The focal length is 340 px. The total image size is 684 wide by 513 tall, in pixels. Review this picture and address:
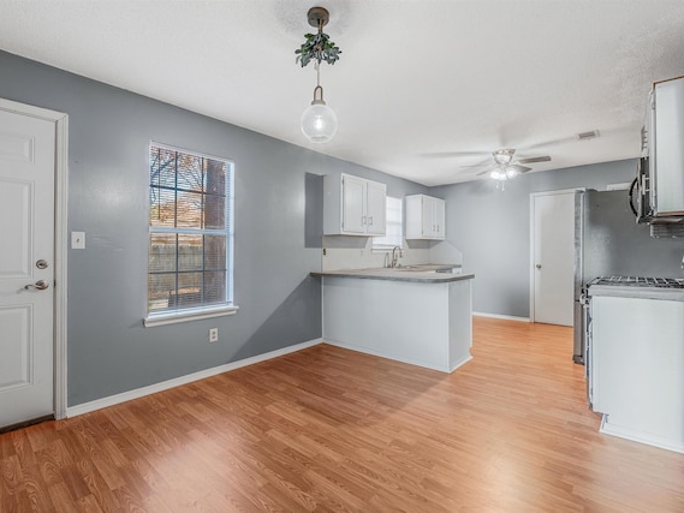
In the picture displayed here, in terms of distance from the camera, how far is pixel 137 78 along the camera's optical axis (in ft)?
8.04

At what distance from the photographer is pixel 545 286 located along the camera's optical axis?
17.7 feet

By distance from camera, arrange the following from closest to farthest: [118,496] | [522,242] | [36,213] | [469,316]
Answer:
[118,496] < [36,213] < [469,316] < [522,242]

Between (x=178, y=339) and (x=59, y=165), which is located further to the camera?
(x=178, y=339)

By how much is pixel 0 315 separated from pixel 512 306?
6207 mm

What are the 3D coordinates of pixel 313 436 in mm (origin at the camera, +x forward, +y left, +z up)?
(2113, 183, -1130)

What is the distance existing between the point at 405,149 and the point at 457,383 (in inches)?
108

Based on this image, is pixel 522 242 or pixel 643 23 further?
pixel 522 242

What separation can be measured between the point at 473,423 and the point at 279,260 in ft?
7.99

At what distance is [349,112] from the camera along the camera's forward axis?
3.09 metres

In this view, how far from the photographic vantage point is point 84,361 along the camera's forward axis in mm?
2404

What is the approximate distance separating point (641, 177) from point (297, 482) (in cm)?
286

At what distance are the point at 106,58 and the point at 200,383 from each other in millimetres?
2580

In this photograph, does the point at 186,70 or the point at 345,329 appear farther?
the point at 345,329

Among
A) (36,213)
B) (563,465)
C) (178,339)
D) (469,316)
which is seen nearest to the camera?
(563,465)

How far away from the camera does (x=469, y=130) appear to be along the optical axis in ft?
11.6

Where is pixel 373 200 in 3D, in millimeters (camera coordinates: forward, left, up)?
(4566, -417, 763)

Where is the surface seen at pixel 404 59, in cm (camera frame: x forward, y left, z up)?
(223, -41, 130)

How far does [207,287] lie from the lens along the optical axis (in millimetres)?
3205

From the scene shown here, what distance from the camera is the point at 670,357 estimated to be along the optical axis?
2.02 metres

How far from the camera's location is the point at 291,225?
3936 millimetres

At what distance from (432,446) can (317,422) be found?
29.5 inches

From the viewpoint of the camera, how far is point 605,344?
7.30ft
